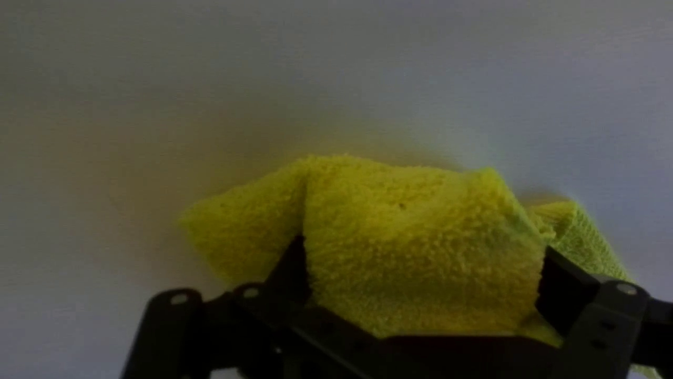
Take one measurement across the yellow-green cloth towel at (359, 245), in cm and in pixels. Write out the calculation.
Actual size: about 17.9 cm
Opposite edges: (188, 230), (624, 269)
Size in pixels = sqrt((624 - 188)^2 + (269 - 230)^2) = 438 px
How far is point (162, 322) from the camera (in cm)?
9.7
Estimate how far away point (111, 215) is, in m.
0.164
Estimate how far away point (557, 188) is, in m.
0.148
